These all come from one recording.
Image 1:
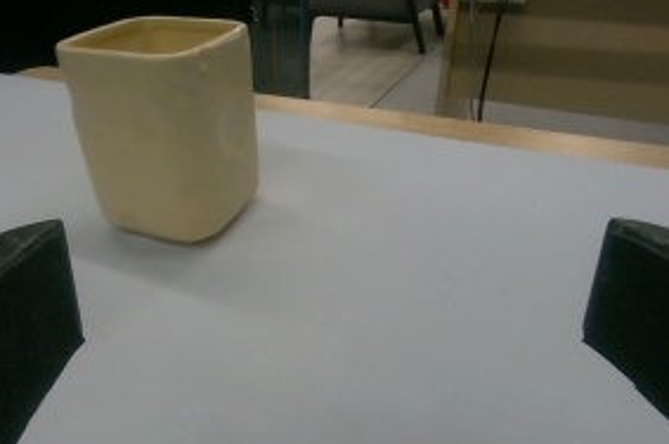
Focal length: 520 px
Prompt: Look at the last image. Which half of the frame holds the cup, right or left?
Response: left

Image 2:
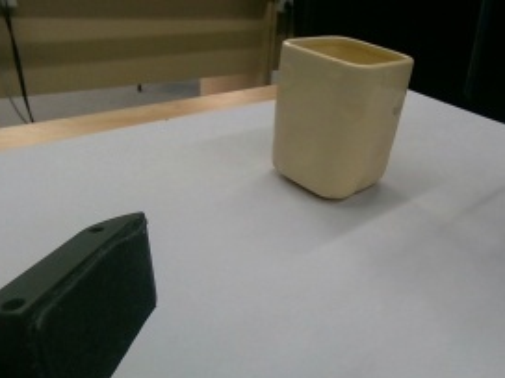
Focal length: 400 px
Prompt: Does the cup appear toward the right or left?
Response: right

